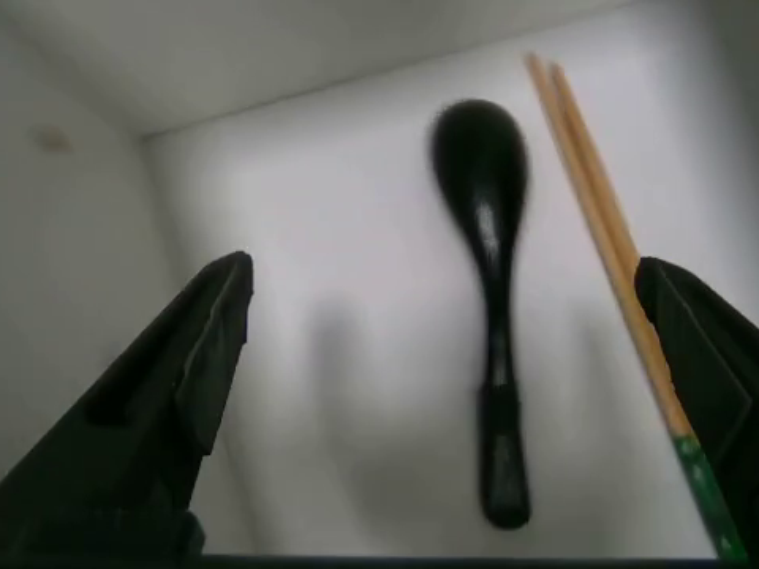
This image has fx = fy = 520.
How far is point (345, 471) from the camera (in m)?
0.20
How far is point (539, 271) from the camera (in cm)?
21.2
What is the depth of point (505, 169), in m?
0.20
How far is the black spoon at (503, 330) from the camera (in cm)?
20.4
